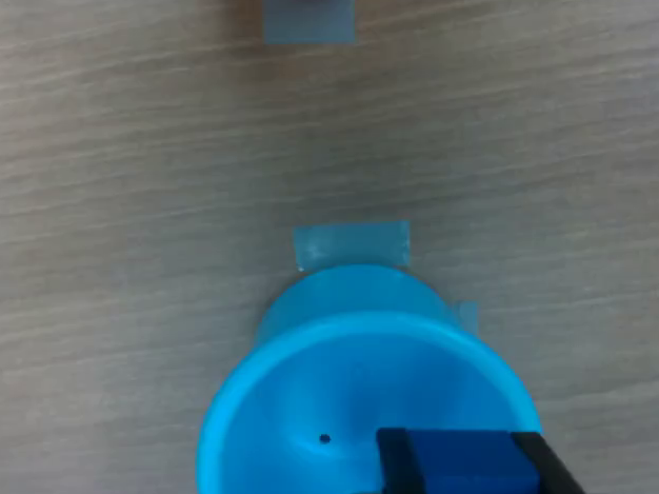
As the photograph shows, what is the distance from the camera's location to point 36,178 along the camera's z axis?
23.6 centimetres

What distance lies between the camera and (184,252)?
0.244 m

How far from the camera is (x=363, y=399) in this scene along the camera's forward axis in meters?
0.254

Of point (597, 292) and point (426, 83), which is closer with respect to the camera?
point (426, 83)

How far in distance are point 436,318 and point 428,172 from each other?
0.243ft

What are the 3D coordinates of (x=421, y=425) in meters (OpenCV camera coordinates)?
(0.035, 0.068, 0.246)

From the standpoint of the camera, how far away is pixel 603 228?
0.798ft

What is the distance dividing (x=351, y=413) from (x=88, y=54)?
16.4cm

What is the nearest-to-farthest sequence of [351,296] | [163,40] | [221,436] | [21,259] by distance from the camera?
1. [221,436]
2. [351,296]
3. [163,40]
4. [21,259]

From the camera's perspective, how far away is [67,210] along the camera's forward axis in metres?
0.239

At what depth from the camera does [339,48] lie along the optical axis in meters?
0.224

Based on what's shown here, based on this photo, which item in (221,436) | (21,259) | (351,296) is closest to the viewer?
(221,436)

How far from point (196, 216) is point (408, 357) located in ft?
0.318

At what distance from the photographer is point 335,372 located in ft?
0.824

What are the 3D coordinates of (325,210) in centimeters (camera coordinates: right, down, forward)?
(-0.1, -1.4, 24.0)

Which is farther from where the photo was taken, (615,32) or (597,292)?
(597,292)

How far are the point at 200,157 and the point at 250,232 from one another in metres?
0.033

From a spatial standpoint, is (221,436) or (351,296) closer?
(221,436)

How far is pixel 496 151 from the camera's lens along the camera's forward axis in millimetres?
235

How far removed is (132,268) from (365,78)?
0.112 m

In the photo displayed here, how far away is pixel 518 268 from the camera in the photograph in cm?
24.7

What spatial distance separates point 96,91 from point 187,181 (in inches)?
1.72

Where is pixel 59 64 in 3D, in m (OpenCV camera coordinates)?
(-0.093, -0.063, 0.225)
